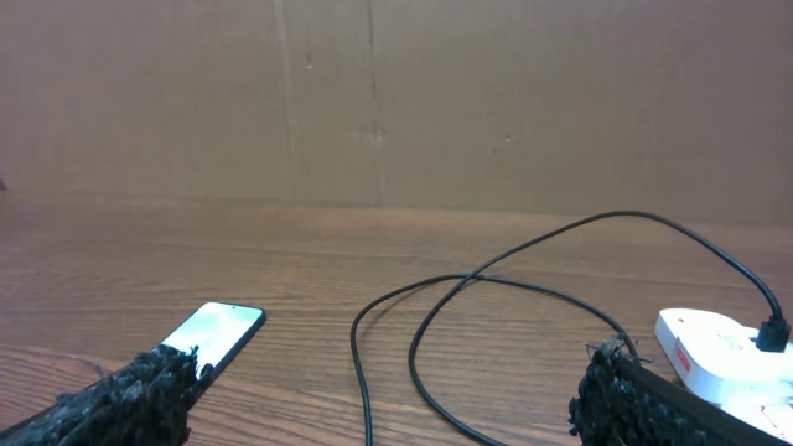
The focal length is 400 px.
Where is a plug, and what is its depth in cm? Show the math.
Pixel: (775, 328)
Endpoints: (769, 351), (777, 318)
Span in the image = sqrt((777 - 769)^2 + (351 - 318)^2) = 34 px
Actual span: about 2.3 cm
Depth = focal length * actual span / span in the image = 400 * 2.3 / 34 = 27.1 cm
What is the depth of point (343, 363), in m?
0.350
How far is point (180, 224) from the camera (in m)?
0.640
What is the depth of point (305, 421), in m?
0.299
